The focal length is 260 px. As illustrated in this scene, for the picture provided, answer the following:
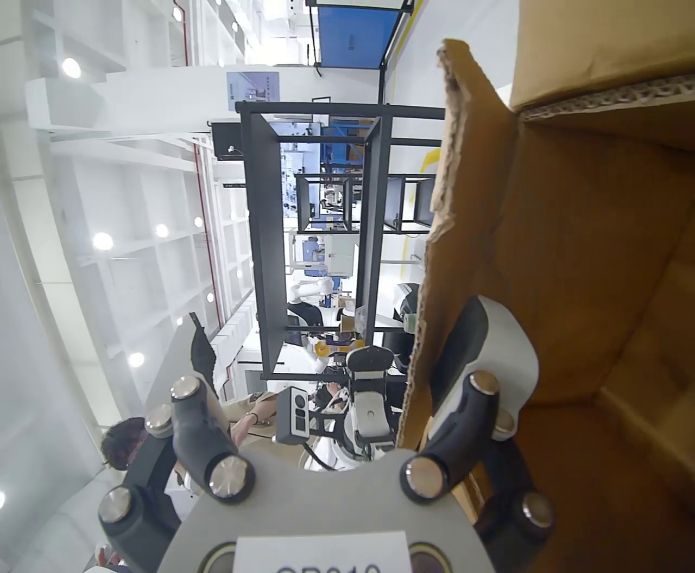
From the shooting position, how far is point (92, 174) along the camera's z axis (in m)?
3.29

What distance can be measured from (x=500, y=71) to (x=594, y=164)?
5.523ft

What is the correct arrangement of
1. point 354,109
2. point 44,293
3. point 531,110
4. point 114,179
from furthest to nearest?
point 114,179 > point 44,293 > point 354,109 > point 531,110

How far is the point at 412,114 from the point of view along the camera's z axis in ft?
2.01

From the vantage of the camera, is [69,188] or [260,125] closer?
[260,125]

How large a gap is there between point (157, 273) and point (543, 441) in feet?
17.43

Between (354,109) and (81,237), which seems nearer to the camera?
(354,109)

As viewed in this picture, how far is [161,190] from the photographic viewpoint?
170.99 inches

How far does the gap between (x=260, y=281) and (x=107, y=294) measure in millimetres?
4040

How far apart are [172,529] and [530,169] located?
0.21 metres

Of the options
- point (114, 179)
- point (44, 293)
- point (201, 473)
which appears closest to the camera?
point (201, 473)

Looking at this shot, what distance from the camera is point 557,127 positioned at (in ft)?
0.41

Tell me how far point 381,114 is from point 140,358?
482.0cm

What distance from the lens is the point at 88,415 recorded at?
10.906 ft

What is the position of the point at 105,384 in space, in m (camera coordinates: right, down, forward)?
(-2.982, 1.196, 3.292)

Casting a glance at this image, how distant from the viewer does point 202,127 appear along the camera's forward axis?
293.6cm

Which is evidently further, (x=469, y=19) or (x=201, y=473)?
(x=469, y=19)

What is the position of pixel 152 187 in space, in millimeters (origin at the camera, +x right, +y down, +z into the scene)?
(-3034, -1690, 4163)

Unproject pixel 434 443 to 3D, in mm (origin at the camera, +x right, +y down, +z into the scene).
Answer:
(24, 38, 65)

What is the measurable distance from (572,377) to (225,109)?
12.223ft

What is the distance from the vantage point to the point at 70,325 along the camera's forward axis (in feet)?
9.84

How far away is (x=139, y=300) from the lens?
4.05 metres

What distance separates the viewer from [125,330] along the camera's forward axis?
12.380 ft
